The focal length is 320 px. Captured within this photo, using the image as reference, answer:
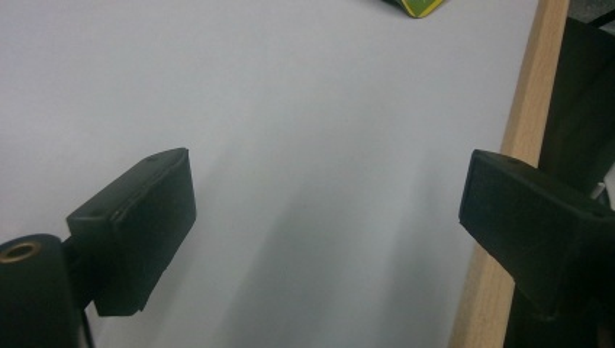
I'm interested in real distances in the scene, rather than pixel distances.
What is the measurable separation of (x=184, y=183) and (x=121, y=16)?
0.571 ft

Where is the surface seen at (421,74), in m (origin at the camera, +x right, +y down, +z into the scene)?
(0.057, -0.049, 0.156)

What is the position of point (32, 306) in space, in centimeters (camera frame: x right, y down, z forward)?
(-4.3, 2.1, 4.9)

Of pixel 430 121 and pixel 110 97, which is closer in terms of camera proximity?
pixel 430 121

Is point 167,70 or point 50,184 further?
point 167,70

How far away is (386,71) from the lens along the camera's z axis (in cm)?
15.9

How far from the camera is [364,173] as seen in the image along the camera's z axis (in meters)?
0.13

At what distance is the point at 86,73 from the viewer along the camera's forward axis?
0.18 m

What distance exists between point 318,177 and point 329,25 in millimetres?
97

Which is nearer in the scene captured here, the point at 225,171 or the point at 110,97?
the point at 225,171

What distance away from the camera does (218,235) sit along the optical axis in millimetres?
127

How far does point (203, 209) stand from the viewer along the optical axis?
5.23 inches

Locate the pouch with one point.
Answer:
(417, 5)

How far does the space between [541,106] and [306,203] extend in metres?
0.11

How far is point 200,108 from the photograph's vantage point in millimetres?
159

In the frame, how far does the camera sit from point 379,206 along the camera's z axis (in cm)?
12.5

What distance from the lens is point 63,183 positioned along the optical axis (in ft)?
0.48

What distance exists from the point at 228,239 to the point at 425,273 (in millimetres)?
75
